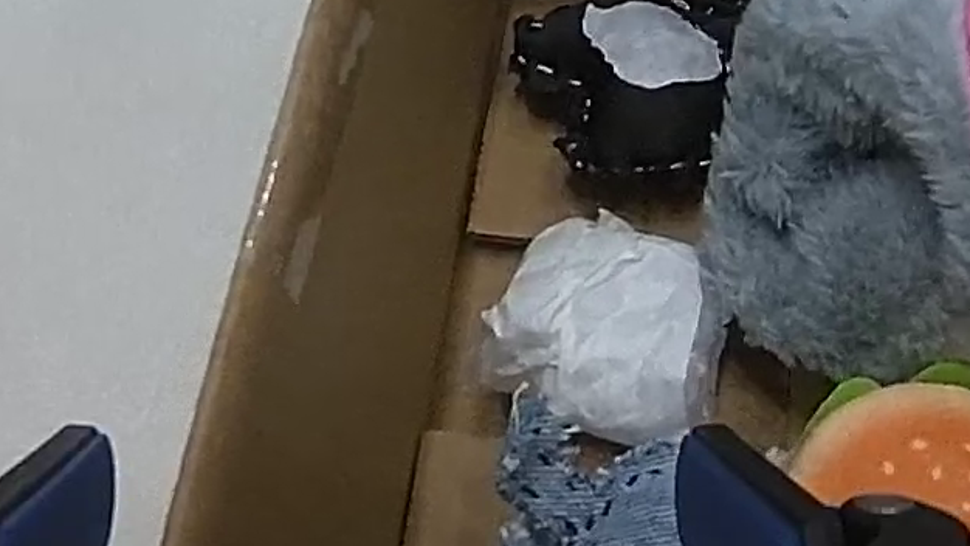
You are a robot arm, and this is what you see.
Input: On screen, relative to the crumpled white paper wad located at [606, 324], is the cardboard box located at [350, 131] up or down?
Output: up
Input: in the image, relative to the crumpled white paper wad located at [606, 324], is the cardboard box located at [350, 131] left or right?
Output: left
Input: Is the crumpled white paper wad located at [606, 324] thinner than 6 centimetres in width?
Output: Yes.
